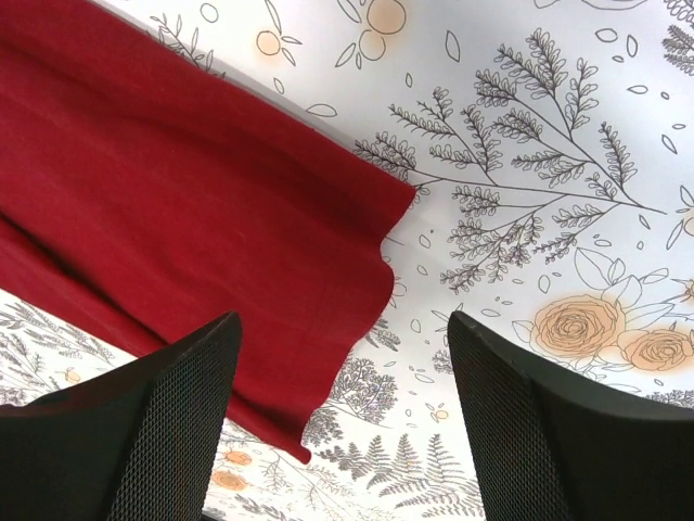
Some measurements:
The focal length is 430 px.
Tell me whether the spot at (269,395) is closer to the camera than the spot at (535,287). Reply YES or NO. NO
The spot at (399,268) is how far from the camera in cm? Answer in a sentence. The camera is 19.5 centimetres from the spot at (399,268).
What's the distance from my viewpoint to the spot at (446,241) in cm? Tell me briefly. About 18.3 centimetres.
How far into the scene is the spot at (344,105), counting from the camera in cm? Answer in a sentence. The depth is 15.8 centimetres.
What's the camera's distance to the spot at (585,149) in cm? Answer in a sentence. I'd say 15.3 centimetres.
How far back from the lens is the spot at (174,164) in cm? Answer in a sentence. I'd estimate 17.2 centimetres.
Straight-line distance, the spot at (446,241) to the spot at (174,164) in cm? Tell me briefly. Approximately 11.7 centimetres.
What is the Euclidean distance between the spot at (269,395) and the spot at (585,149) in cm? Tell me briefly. ~20.0 centimetres
